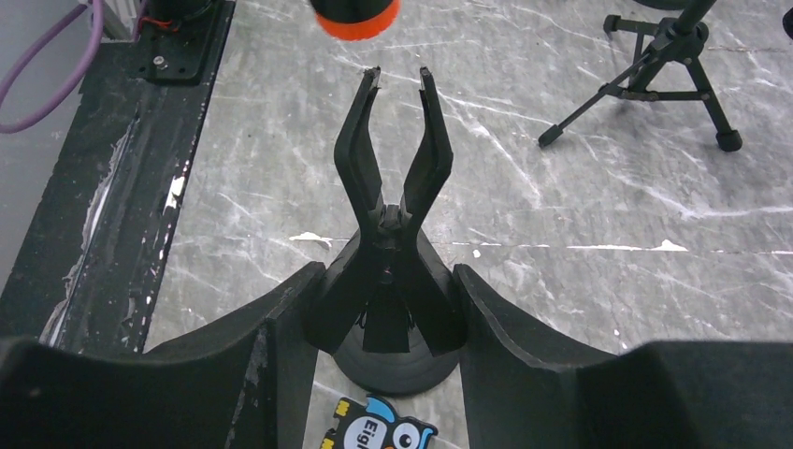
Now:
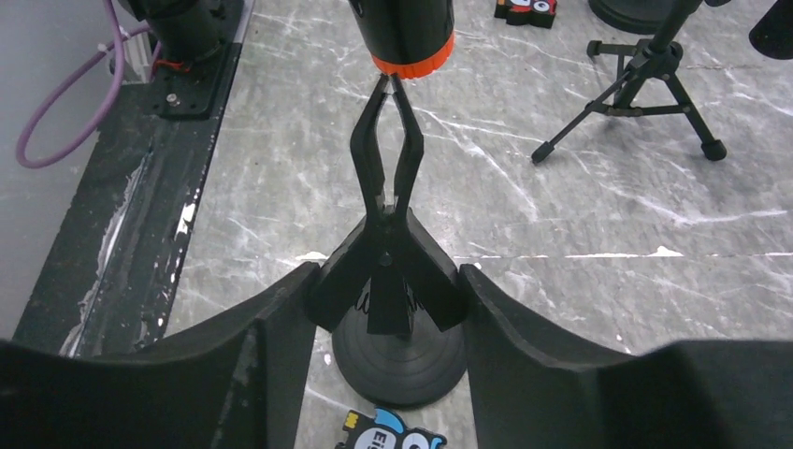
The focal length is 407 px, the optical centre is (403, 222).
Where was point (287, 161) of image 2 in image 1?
[282, 134]
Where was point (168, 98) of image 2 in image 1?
[155, 61]
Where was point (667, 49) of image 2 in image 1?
[692, 30]
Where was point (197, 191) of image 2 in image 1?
[187, 163]
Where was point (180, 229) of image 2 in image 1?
[168, 203]
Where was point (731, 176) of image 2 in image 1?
[744, 168]
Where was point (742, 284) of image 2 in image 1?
[744, 282]
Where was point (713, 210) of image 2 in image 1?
[723, 203]
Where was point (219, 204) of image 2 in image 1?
[209, 178]
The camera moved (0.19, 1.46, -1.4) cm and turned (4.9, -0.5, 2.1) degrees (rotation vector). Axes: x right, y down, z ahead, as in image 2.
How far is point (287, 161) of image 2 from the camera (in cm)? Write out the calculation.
In image 1: (282, 134)
Lens distortion: small
Without the rotation = (282, 134) rotated by (-4.9, 0.5, -2.1) degrees = (285, 174)
Disparity in y = 174 - 161 = 13 px
Pixels from centre = 174 - 222 = -48 px
Depth = (focal length × move down - pixels from centre × move ahead) / disparity = (407 × 1.46 - (-48) × (-1.4)) / 13 = (594.22 - 67.2) / 13 = 527.02 / 13 = 40.5 cm
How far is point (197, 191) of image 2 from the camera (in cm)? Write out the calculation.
In image 1: (187, 163)
Lens distortion: small
Without the rotation = (187, 163) rotated by (-4.9, 0.5, -2.1) degrees = (192, 206)
Disparity in y = 206 - 191 = 15 px
Pixels from centre = 206 - 222 = -16 px
Depth = (focal length × move down - pixels from centre × move ahead) / disparity = (407 × 1.46 - (-16) × (-1.4)) / 15 = (594.22 - 22.4) / 15 = 571.82 / 15 = 38.1 cm
